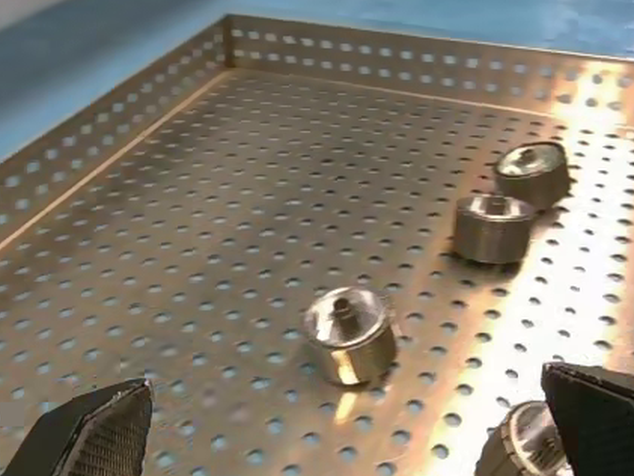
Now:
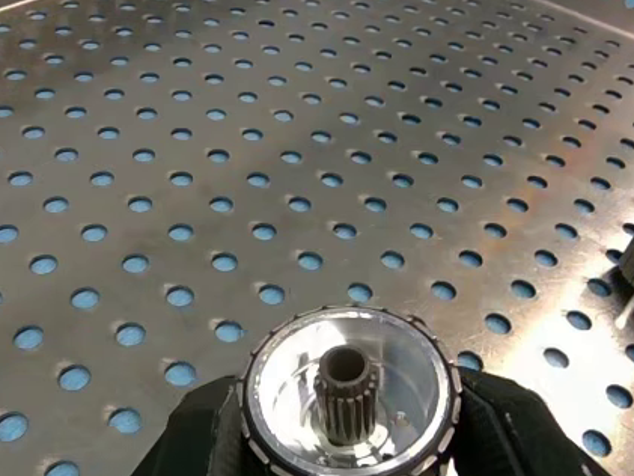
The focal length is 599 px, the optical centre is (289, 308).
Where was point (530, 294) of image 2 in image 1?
[410, 269]
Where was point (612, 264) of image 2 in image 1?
[450, 243]
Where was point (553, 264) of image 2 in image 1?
[420, 251]
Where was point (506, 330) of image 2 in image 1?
[398, 289]
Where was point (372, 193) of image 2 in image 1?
[316, 240]
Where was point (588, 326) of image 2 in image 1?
[441, 276]
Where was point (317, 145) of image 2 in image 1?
[278, 221]
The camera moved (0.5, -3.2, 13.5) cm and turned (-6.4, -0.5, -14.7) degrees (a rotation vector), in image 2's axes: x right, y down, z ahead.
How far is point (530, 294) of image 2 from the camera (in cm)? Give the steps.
Match in image 1: (410, 269)
Lens distortion: small
Corrected for the turn = (410, 269) rotated by (6.4, 0.5, 14.7) degrees = (431, 235)
Parallax in x = 431 − 530 = -99 px
Pixels from centre = 431 − 289 = 142 px
Depth = (focal length × move right − pixels from centre × move ahead) ÷ parallax = (599 × 0.5 − 142 × 13.5) ÷ (-99) = (299.5 − 1917) ÷ (-99) = -1617.5 ÷ (-99) = 16.3 cm
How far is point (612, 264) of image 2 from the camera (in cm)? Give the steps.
Match in image 1: (450, 243)
Lens distortion: small
Corrected for the turn = (450, 243) rotated by (6.4, 0.5, 14.7) degrees = (478, 220)
Parallax in x = 478 − 612 = -134 px
Pixels from centre = 478 − 289 = 189 px
Depth = (focal length × move right − pixels from centre × move ahead) ÷ parallax = (599 × 0.5 − 189 × 13.5) ÷ (-134) = (299.5 − 2551.5) ÷ (-134) = -2252 ÷ (-134) = 16.8 cm
